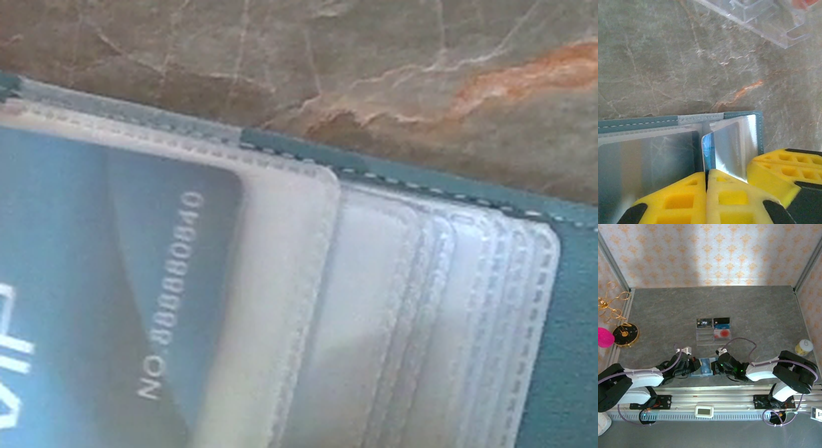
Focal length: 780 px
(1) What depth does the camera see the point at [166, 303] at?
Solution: Around 9.8 cm
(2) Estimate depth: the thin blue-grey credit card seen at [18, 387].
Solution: Around 10.1 cm
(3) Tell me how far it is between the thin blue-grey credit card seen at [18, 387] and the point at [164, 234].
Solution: Around 2.8 cm
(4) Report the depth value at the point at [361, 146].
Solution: Around 11.0 cm
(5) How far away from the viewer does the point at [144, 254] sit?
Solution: Around 9.9 cm
